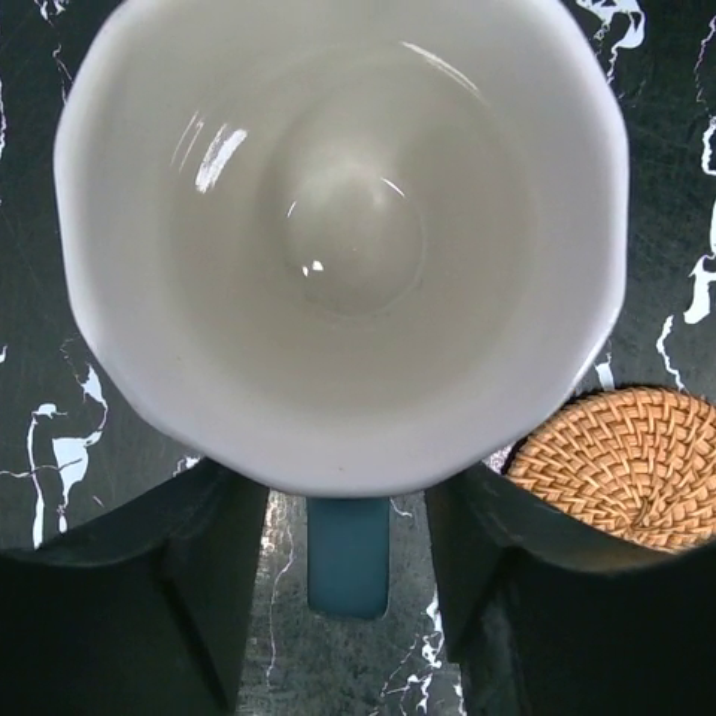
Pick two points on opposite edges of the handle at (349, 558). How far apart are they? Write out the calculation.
Real span ≈ 1.4 cm
Opposite edges: (309, 558), (388, 558)
Span in pixels = 388 - 309 = 79 px
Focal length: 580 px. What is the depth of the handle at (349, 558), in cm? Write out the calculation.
Depth = focal length × real span / span in pixels = 580 × 1.4 / 79 = 10.3 cm
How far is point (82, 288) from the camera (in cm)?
8.2
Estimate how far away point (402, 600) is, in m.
0.219
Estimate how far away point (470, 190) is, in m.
0.102
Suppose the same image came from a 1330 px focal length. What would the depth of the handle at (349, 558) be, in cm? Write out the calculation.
Depth = focal length × real span / span in pixels = 1330 × 1.4 / 79 = 23.6 cm
